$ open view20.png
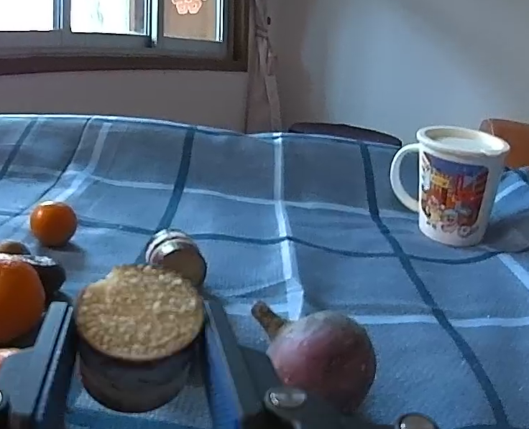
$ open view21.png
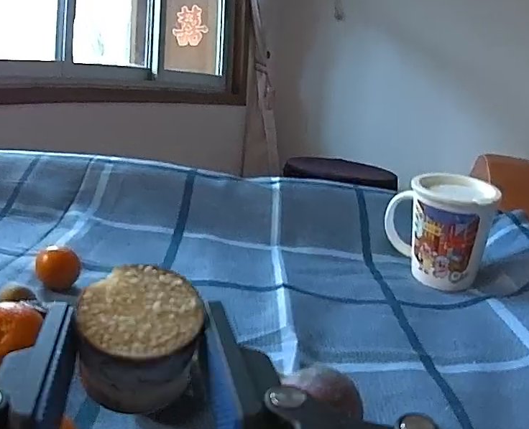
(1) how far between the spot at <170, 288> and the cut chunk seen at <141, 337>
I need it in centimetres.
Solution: approx. 1.8 centimetres
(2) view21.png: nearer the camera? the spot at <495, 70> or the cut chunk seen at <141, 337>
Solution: the cut chunk seen at <141, 337>
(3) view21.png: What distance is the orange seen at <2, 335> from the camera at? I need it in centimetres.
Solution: approx. 18.3 centimetres
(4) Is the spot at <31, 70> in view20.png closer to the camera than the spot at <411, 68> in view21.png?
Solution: yes
